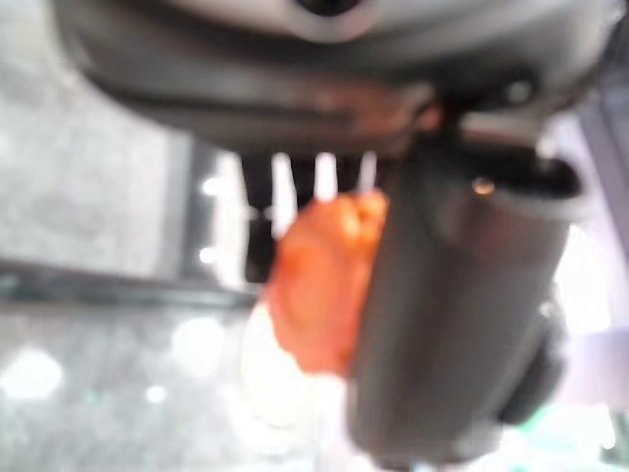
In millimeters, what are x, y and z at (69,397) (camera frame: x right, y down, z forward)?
(-391, 226, 446)

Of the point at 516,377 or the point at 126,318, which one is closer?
the point at 516,377

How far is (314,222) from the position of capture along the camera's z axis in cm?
12.4

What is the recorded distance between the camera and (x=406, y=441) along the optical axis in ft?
0.269

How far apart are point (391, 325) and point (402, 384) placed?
0.055 feet

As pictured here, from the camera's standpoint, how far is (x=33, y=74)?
45.9 cm

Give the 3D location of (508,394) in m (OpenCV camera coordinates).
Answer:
(0.051, 0.042, 0.085)

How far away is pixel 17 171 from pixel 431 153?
2.003 ft

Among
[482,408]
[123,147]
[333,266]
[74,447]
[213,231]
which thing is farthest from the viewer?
[213,231]

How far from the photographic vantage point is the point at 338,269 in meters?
0.113

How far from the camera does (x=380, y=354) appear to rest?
7.3 centimetres

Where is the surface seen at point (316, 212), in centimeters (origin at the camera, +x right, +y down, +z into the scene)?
(-0.5, -1.5, 12.6)

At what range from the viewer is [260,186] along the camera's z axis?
4.64 inches

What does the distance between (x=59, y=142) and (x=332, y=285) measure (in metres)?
0.602

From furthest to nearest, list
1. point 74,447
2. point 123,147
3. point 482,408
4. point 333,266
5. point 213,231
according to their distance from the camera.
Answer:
1. point 213,231
2. point 123,147
3. point 74,447
4. point 333,266
5. point 482,408

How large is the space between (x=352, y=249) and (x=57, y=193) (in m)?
0.573

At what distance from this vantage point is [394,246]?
62 millimetres

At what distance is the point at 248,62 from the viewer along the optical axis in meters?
0.043

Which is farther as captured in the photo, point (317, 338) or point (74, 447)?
point (74, 447)

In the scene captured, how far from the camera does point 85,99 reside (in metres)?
0.524

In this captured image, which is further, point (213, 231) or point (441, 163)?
point (213, 231)

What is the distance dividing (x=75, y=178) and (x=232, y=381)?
52.7 centimetres

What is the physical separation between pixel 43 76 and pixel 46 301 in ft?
1.570
